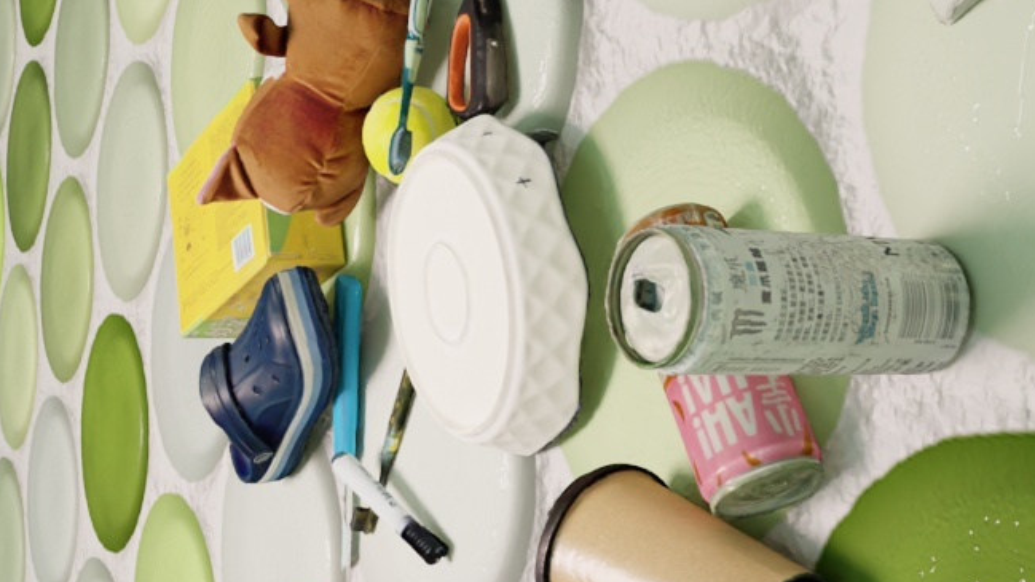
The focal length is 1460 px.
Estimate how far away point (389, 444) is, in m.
1.03
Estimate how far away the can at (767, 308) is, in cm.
58.6
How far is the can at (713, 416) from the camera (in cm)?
69.6
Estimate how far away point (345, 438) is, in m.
1.09
